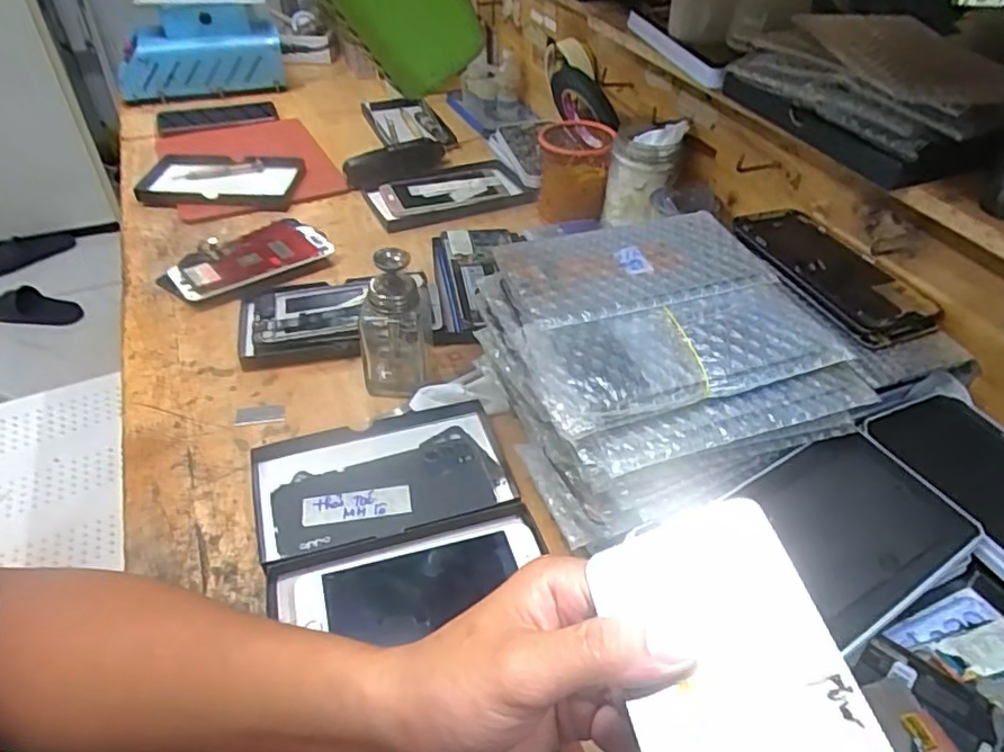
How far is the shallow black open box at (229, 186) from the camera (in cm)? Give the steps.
Opposite edges: (139, 180), (298, 184)
Real size ≈ 19.2 cm
Size in the image = √((298 - 139)² + (184 - 180)²) = 159 px
Focal length ≈ 640 px
Depth = focal length · real size / size in the image = 640 · 19.2 / 159 = 77.3 cm
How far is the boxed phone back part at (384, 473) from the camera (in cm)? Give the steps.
Opposite edges: (254, 517), (505, 456)
Real size ≈ 19.1 cm
Size in the image = √((505 - 254)² + (517 - 456)²) = 258 px
Depth = focal length · real size / size in the image = 640 · 19.1 / 258 = 47.4 cm
